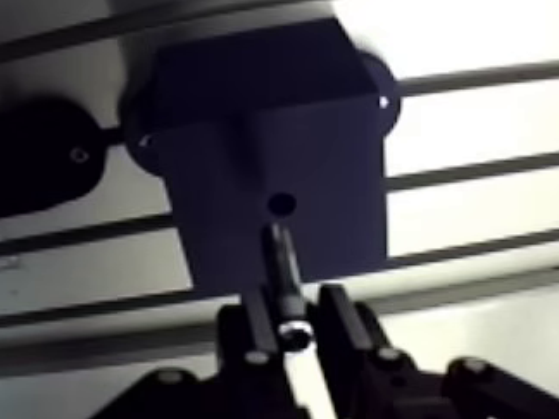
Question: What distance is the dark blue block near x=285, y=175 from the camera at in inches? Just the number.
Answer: 8.7

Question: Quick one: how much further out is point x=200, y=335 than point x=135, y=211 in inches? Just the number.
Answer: 2.0

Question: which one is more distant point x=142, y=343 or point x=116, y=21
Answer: point x=142, y=343

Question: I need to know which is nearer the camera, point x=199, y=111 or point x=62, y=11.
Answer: point x=199, y=111

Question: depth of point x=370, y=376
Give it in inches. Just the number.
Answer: 5.2

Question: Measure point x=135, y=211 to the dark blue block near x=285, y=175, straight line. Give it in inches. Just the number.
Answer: 4.4

